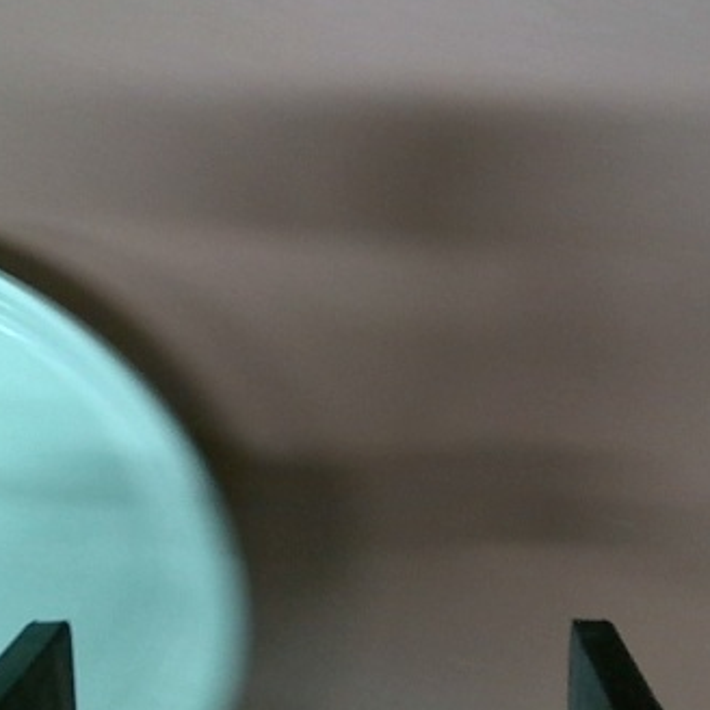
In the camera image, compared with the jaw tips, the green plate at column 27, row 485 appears higher.
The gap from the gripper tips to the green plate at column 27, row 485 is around 10.8 centimetres.
